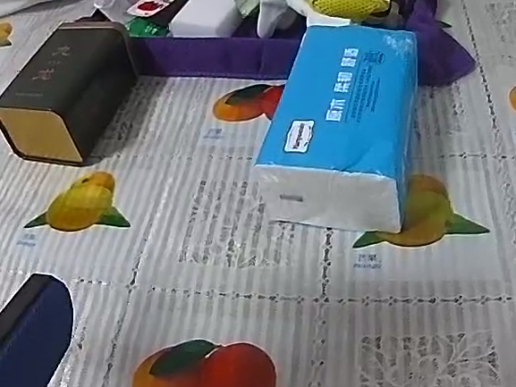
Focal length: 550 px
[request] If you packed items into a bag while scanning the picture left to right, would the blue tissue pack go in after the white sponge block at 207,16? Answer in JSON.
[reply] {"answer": "yes"}
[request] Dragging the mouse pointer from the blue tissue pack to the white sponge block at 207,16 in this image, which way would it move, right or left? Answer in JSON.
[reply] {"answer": "left"}
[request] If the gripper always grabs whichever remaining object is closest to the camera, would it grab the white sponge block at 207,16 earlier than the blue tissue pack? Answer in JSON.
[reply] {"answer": "no"}
